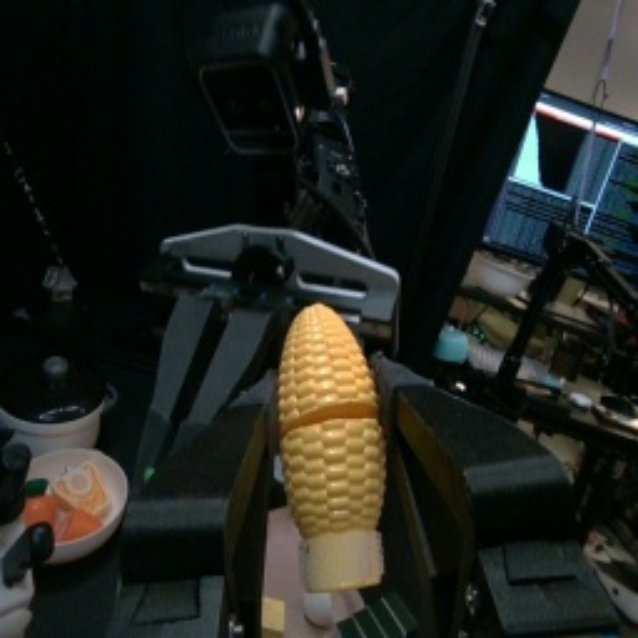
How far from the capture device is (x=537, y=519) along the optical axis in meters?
0.072

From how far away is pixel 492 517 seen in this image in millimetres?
72

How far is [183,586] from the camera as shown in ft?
0.228

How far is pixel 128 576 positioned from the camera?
6.9cm

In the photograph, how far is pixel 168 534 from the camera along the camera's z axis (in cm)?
7.0

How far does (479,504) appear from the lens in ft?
0.235

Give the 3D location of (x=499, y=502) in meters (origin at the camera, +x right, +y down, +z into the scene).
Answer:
(0.033, 0.025, 0.072)

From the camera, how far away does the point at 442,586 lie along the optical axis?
0.100 m

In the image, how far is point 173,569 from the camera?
6.9 centimetres

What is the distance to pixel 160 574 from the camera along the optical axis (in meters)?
0.069
